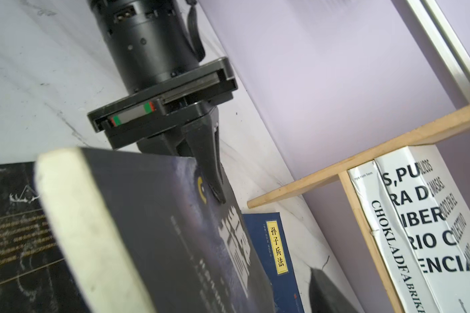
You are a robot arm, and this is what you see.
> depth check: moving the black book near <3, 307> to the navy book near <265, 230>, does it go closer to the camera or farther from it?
farther
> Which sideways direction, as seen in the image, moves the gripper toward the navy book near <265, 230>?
right
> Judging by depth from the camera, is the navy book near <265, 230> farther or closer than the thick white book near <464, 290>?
farther
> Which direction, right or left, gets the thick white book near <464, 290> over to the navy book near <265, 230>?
left
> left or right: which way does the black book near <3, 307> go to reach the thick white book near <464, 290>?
right
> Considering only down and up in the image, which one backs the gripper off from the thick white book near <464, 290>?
up
